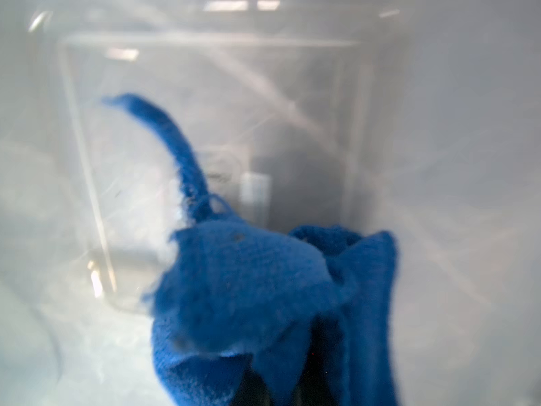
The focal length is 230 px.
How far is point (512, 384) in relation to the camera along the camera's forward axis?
0.13 metres

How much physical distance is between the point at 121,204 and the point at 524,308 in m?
0.22

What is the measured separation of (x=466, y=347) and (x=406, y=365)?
1.30 inches

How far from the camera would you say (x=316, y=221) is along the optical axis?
0.12 metres

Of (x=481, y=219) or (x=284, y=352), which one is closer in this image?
(x=284, y=352)

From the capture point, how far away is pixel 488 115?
0.09m

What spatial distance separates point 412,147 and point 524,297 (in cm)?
9.4

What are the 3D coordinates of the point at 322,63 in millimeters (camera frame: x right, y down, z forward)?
(22, -55, 95)

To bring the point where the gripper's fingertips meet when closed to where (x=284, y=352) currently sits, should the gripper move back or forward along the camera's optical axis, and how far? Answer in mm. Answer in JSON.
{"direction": "back", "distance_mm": 26}

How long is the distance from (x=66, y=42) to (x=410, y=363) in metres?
0.24

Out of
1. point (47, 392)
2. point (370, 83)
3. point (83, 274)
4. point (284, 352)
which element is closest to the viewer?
point (284, 352)

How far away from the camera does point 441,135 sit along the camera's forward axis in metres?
0.10

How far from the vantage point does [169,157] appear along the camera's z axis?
0.12 metres

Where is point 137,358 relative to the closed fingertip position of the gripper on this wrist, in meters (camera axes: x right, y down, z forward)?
(-0.097, 0.054, 0.069)

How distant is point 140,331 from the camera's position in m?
0.16

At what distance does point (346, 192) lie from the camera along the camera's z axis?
11.0cm

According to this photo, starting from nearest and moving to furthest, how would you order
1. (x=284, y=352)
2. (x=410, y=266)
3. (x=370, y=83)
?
(x=284, y=352) → (x=370, y=83) → (x=410, y=266)

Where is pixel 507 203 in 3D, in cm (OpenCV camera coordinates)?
(10.7, 0.0, 10.1)

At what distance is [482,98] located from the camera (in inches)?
3.56

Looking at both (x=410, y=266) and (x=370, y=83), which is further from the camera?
(x=410, y=266)

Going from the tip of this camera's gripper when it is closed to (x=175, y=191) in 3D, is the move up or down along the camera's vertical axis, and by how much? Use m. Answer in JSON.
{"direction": "up", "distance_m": 0.055}

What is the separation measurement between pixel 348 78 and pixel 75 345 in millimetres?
242

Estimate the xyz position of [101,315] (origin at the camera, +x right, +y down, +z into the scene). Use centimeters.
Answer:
(-11.6, 7.2, 15.8)

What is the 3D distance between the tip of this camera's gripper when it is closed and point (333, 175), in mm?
68

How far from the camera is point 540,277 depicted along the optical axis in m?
0.11

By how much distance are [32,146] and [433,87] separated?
0.663ft
